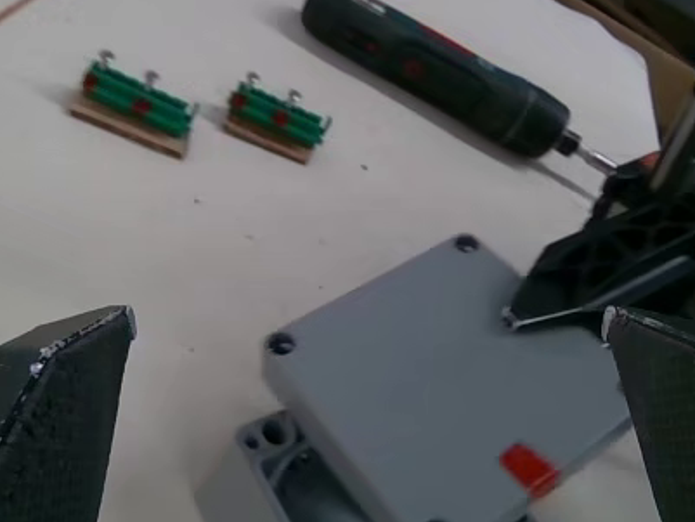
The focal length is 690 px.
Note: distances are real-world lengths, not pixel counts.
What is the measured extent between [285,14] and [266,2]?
0.01 meters

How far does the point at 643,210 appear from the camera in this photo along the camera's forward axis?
21.3 cm

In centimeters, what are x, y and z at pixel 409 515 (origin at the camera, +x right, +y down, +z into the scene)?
(1.4, 5.8, 15.5)

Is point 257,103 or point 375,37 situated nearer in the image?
point 257,103

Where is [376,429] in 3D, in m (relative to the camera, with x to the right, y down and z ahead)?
(0.007, 0.041, 0.168)

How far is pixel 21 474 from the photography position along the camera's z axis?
62 millimetres

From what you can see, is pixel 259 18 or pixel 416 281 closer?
pixel 416 281

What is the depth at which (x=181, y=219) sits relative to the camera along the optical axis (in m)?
0.27

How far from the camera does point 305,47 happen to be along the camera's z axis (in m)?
0.39

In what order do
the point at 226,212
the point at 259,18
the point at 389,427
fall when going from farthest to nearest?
the point at 259,18
the point at 226,212
the point at 389,427

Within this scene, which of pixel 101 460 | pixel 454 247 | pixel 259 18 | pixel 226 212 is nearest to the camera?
pixel 101 460

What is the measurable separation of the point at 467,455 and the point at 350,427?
0.094 ft

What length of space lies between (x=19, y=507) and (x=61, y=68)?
0.866 feet

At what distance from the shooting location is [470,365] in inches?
7.14

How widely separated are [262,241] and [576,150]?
0.23m

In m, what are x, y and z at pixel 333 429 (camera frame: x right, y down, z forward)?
(-0.003, 0.041, 0.167)

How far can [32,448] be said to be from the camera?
6.5 centimetres

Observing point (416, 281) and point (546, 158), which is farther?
point (546, 158)

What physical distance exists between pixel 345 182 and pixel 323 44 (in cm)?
11.4

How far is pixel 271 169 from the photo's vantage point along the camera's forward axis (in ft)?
1.01

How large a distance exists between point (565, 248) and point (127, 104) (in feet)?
0.60

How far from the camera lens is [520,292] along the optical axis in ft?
0.63

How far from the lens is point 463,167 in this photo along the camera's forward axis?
15.09 inches
